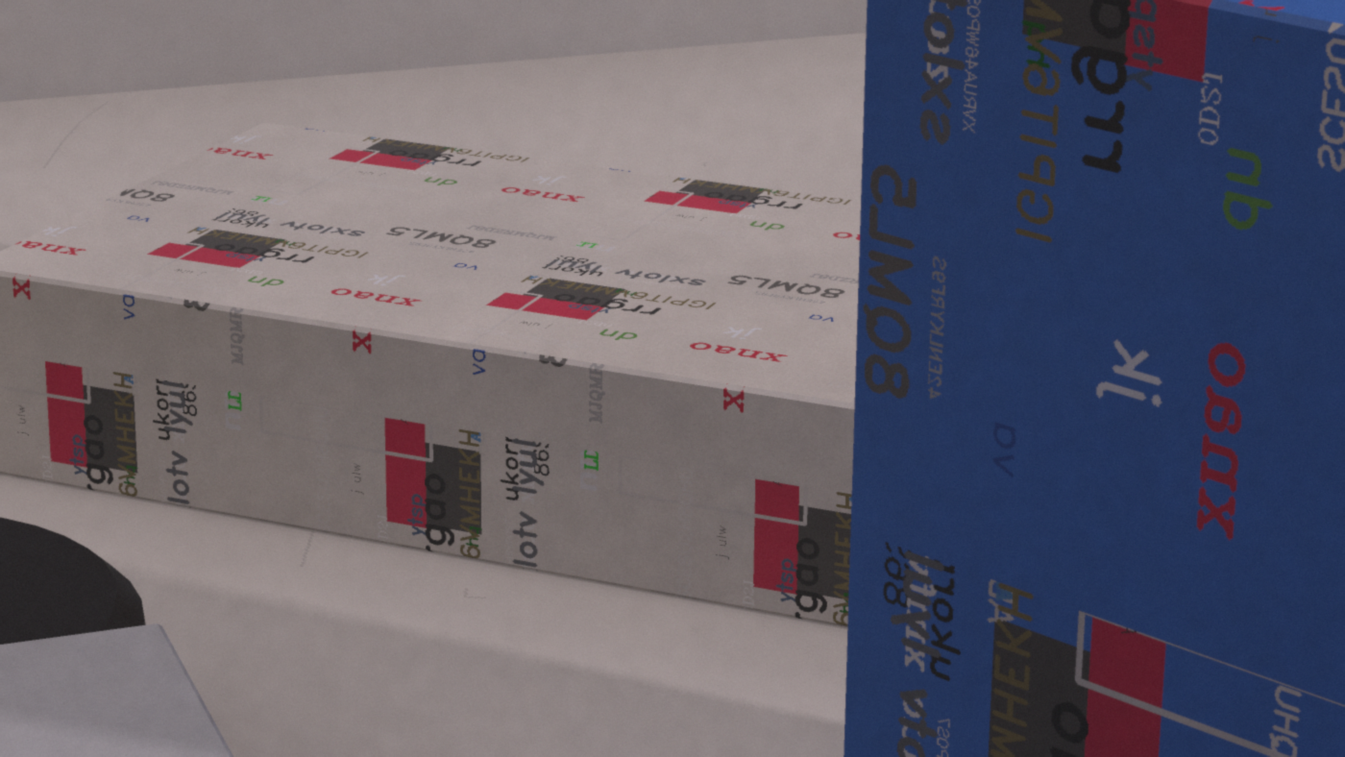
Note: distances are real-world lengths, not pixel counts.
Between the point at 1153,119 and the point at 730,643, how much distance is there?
263 millimetres

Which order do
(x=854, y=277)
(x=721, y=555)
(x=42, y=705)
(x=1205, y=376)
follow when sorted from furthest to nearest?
(x=854, y=277) → (x=721, y=555) → (x=42, y=705) → (x=1205, y=376)

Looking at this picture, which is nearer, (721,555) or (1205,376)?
(1205,376)

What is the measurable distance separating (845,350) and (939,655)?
23.3 cm

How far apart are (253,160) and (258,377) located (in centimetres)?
10.1

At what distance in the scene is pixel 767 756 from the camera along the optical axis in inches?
21.23

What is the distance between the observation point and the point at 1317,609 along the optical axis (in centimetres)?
33.1

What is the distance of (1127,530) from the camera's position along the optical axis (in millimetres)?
346

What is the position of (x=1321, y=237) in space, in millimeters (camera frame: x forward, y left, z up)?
(320, -62, 13)

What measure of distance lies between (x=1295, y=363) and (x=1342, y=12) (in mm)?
34

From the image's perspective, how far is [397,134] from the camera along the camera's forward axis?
34.75 inches

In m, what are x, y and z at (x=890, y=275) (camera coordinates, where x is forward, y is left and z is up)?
(0.360, -0.023, 0.011)

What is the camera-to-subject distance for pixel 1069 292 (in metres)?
0.343

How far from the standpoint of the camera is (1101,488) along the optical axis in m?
0.347

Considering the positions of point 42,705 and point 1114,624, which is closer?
point 1114,624

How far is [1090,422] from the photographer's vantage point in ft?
1.133

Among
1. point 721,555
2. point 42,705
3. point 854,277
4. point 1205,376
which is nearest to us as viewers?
point 1205,376

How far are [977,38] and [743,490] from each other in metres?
0.249

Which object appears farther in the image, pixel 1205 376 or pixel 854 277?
pixel 854 277

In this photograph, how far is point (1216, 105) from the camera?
0.325m

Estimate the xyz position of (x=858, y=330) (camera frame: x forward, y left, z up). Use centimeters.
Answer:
(36.5, -2.0, 0.5)

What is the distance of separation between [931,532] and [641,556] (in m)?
0.237

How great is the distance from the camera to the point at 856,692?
37.9cm
